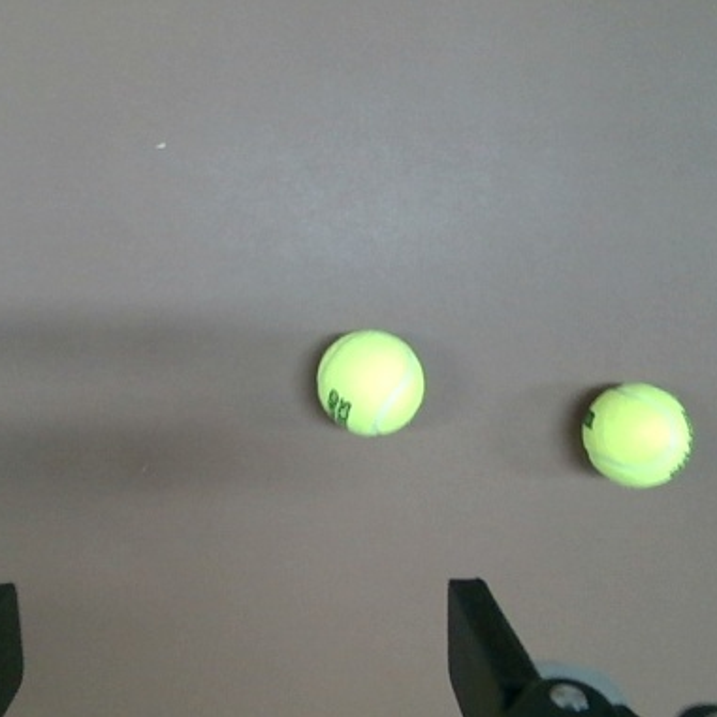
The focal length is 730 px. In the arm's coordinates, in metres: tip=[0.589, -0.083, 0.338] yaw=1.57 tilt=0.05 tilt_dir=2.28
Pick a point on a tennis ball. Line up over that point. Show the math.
Tennis ball: pixel (367, 375)
Going straight down, the gripper lands at: (243, 377)
Offset right in the picture ≈ 0.079 m
Offset up in the picture ≈ 0.006 m
Picture right, in the arm's axes = (cos(yaw), sin(yaw)) = (cos(1.57), sin(1.57)) = (0.001, 1.000)
Picture up, in the arm's axes = (-sin(yaw), cos(yaw)) = (-1.000, 0.001)
Move = offset right · picture right + offset up · picture up = 0.079 · (0.001, 1.000) + 0.006 · (-1.000, 0.001) = (-0.006, 0.079) m
Goal = tip + move = (0.589, -0.083) + (-0.006, 0.079) = (0.583, -0.004) m
Length of the move = √((-0.006)² + 0.079²) = 0.079 m
Lined up before moving (within 0.02 m)? 0.079 ≥ 0.02, so no
